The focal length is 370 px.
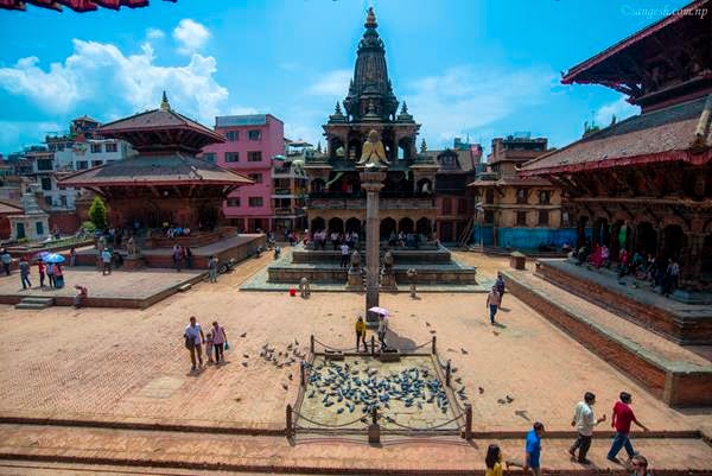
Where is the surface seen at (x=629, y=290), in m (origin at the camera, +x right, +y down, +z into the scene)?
(10.74, 2.05, 14.55)

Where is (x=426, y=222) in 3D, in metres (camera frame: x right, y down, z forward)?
(5.38, -1.18, 28.25)

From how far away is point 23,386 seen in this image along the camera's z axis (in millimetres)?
10648

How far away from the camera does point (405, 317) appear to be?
54.1 ft

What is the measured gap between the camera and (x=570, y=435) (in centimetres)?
867

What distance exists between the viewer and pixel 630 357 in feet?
36.4

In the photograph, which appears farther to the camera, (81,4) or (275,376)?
(275,376)

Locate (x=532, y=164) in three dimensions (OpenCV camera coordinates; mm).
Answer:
(10320, -4309, 21703)

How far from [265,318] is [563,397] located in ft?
37.6

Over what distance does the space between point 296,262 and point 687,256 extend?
19269 mm

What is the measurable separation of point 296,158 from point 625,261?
38940 mm

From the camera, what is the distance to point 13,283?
2062 centimetres

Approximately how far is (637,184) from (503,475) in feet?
45.3

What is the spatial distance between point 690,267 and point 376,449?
12894 millimetres

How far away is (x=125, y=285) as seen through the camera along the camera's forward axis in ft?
66.2

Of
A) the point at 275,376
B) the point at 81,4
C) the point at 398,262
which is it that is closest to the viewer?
the point at 81,4

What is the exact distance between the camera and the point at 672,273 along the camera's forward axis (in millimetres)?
13484

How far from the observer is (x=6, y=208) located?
30.6 metres

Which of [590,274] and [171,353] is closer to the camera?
[171,353]

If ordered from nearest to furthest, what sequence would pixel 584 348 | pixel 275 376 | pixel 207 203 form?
pixel 275 376 < pixel 584 348 < pixel 207 203

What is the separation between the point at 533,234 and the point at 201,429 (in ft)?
113

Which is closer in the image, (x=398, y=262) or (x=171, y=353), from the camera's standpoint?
(x=171, y=353)

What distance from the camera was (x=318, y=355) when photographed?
12.4 meters
